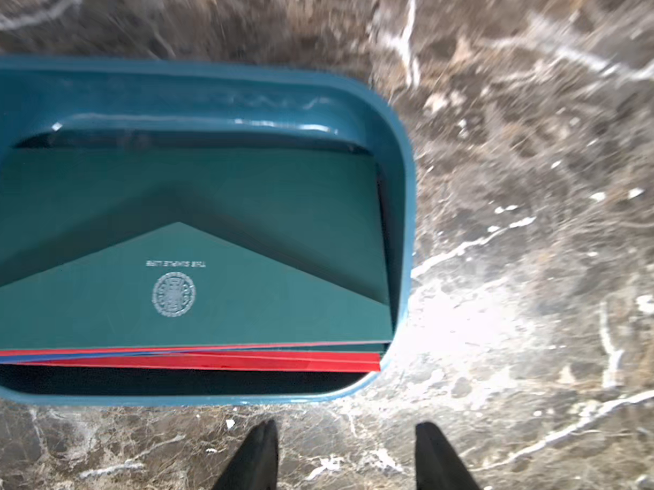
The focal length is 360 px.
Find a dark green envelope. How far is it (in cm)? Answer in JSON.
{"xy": [166, 247], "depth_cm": 18.2}
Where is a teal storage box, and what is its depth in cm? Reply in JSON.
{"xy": [2, 102], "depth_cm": 18.7}
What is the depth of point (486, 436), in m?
0.29
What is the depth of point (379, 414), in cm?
28.0
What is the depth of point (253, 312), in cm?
18.2
